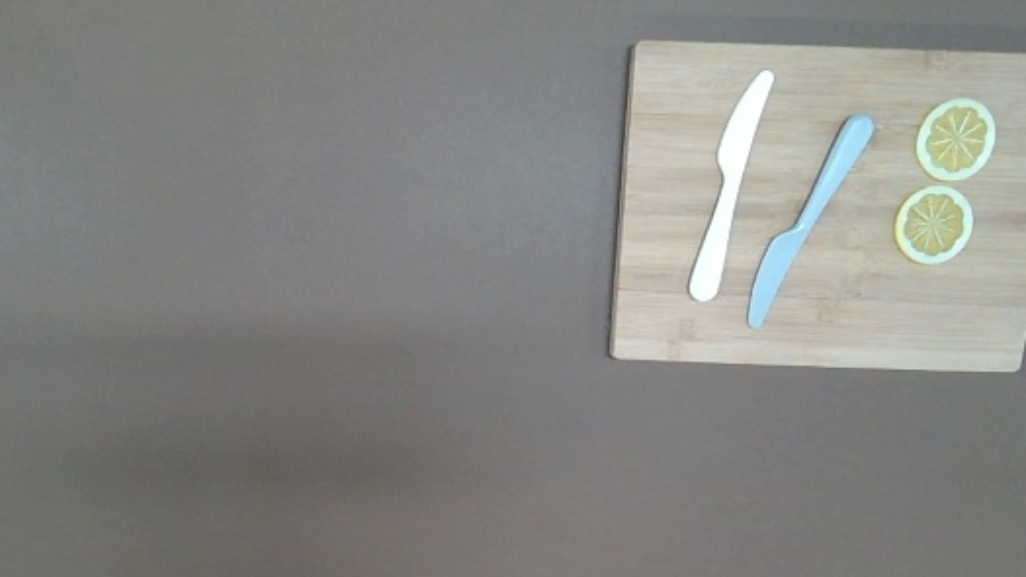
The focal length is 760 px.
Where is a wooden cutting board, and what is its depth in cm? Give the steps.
Position in the image: (853, 308)
Endpoints: (836, 364), (848, 50)
Size in the image = √((848 − 836)² + (364 − 50)²) = 314 px
Actual size ≈ 23.6 cm
Depth = focal length × actual size / size in the image = 760 × 23.6 / 314 = 57.1 cm
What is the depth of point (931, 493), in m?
0.631
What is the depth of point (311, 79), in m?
0.574
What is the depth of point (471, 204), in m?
0.591
